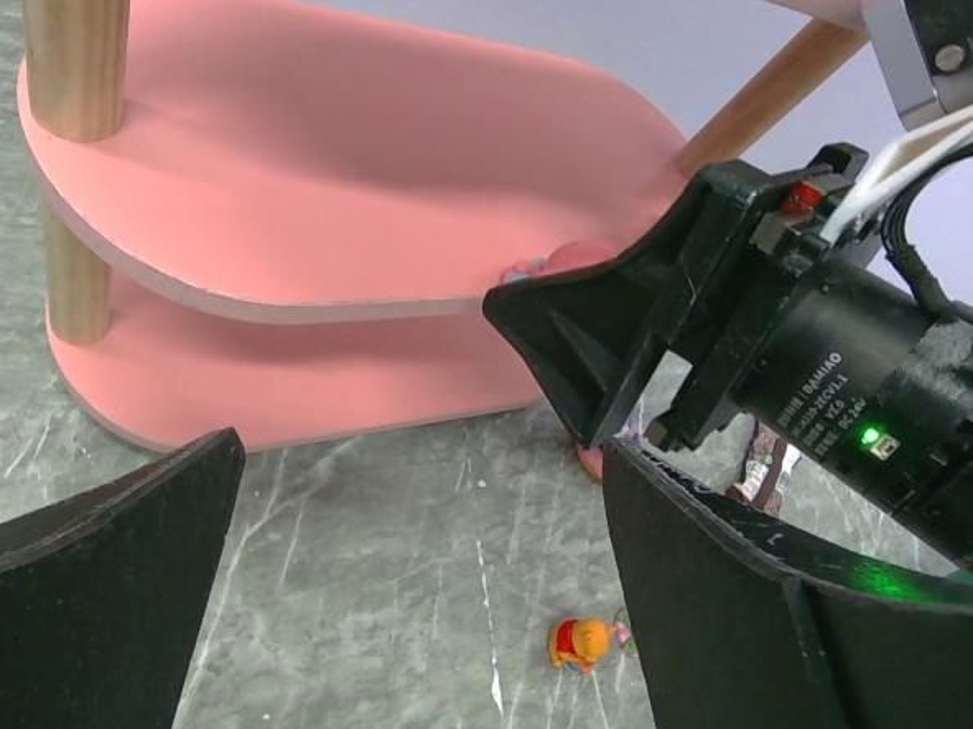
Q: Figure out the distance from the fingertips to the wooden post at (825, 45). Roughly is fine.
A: 340 millimeters.
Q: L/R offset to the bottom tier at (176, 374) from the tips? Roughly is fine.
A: 156 millimeters left.
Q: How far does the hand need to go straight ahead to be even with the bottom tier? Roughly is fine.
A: 160 millimeters.
